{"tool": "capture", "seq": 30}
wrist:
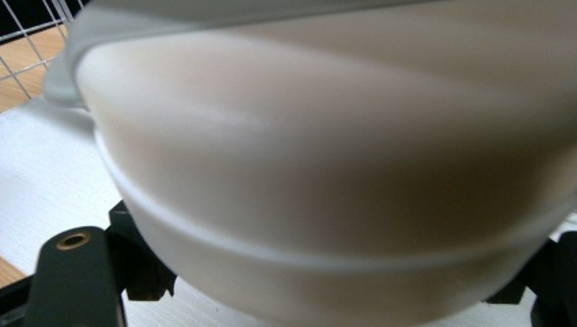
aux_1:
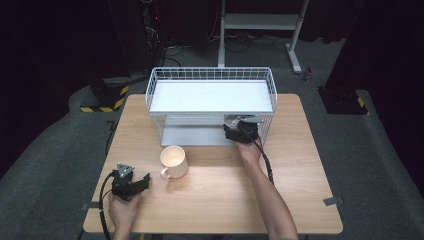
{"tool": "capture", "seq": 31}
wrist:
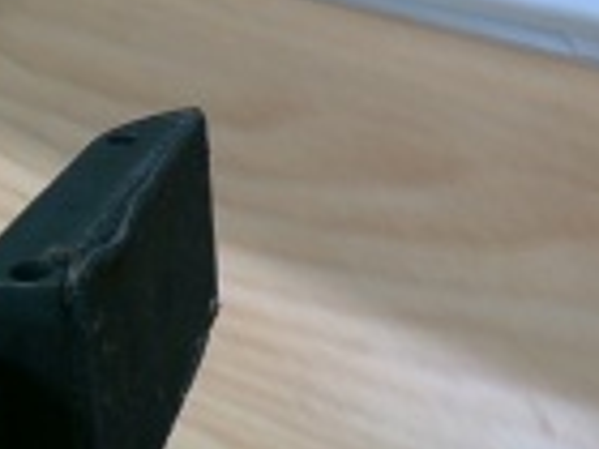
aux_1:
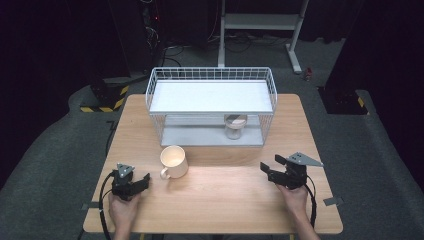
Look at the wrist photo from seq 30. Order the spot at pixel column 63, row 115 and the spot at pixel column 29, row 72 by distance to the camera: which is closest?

the spot at pixel column 63, row 115

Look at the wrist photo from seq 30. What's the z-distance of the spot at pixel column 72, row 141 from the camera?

20.9 cm

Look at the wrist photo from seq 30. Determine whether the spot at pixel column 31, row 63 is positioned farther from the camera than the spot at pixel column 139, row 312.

yes

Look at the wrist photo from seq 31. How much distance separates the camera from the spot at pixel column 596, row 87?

21.9 cm

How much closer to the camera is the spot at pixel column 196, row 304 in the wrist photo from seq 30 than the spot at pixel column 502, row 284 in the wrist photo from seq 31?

6.6 cm

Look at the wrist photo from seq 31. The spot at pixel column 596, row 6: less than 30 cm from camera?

yes

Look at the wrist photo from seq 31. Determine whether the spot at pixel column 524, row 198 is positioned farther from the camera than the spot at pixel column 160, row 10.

no

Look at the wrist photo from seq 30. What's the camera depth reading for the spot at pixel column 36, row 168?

19.0 cm

